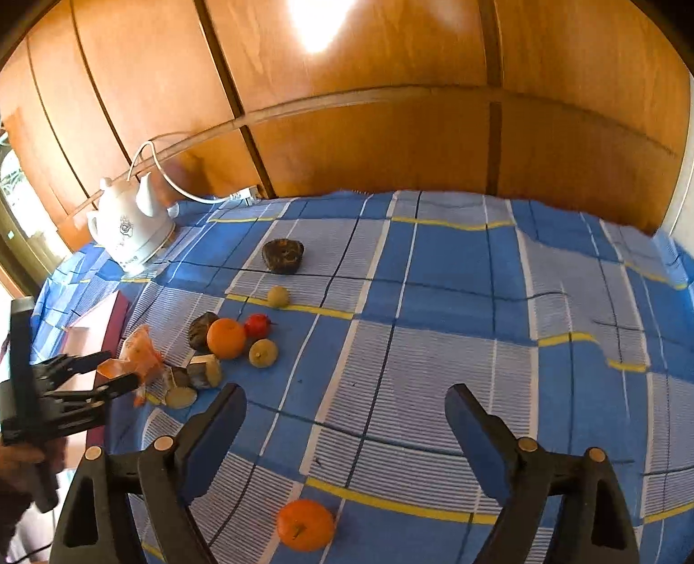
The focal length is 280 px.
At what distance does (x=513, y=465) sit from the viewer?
0.178 feet

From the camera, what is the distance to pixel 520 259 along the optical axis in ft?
0.850

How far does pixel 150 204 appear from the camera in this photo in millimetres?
398

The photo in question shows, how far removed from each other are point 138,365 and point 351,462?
0.239m

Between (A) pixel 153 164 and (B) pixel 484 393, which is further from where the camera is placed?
(A) pixel 153 164

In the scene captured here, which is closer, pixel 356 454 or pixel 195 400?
pixel 356 454

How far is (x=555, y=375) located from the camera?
0.176m

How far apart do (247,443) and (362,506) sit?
111 millimetres

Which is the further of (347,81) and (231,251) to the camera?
(231,251)

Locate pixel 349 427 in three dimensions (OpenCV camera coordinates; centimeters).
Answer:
(0.2, 11.2, 19.5)

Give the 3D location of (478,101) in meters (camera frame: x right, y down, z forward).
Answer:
(0.174, -0.246, 0.283)

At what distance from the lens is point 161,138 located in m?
0.434

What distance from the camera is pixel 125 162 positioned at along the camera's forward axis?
49.6cm

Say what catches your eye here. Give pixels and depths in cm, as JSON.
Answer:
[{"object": "lone orange", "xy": [306, 525], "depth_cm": 12.1}, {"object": "blue checked tablecloth", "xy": [441, 353], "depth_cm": 22.4}]

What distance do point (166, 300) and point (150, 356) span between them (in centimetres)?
12.4

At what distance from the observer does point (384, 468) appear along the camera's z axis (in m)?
0.167

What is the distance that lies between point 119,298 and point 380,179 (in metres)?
0.474

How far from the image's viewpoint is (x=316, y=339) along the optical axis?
10.22 inches
